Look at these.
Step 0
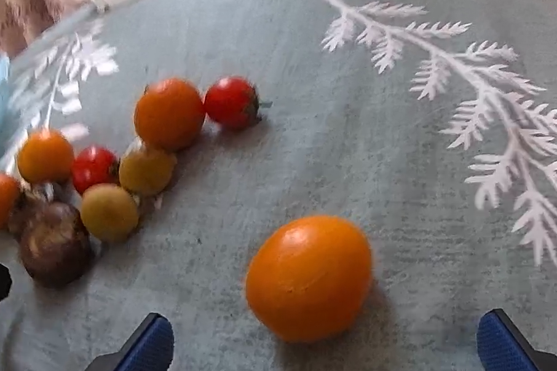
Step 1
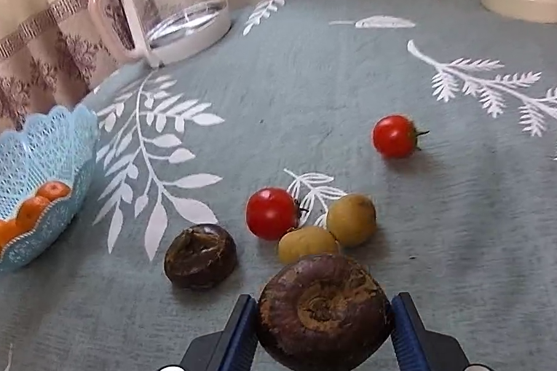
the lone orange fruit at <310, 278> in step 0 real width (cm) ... 4
